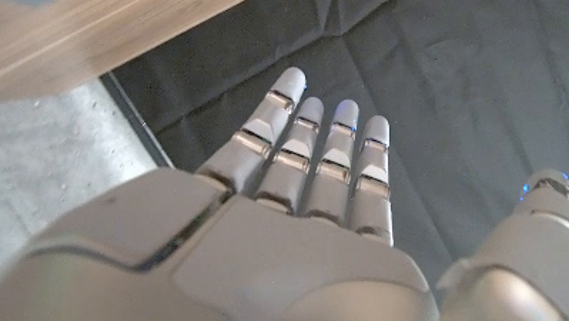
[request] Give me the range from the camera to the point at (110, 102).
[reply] 63.5 centimetres
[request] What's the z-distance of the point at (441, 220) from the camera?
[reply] 54.6 centimetres
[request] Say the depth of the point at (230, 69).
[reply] 55.2 centimetres
